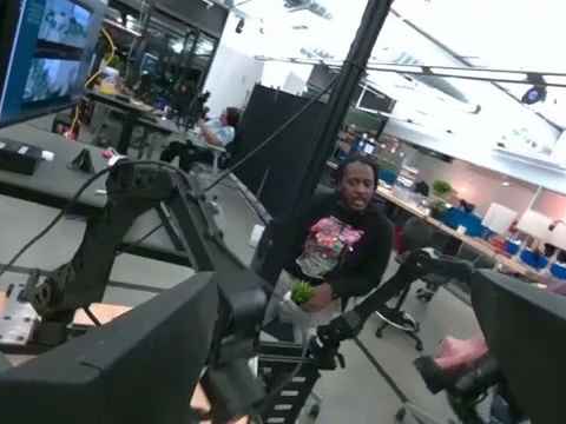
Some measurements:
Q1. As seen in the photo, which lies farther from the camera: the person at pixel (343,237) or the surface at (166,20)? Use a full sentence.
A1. Ranking the person at pixel (343,237) and the surface at (166,20) by depth, the farther comes out as the surface at (166,20).

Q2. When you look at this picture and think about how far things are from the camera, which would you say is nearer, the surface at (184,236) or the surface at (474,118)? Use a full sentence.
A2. From the camera's viewpoint, the closer of the surface at (184,236) and the surface at (474,118) is the surface at (184,236).

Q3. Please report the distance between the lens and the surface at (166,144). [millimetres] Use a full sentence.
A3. The camera is separated from the surface at (166,144) by 4040 mm.

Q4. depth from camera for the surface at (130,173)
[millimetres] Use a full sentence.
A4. Looking through the camera, the surface at (130,173) is about 547 mm away.

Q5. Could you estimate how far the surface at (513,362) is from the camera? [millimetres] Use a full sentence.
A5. Relative to the camera, the surface at (513,362) sits at a depth of 85 mm.

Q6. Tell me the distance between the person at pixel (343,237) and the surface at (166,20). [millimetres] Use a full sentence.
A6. The Euclidean distance from the person at pixel (343,237) to the surface at (166,20) measures 4354 mm.

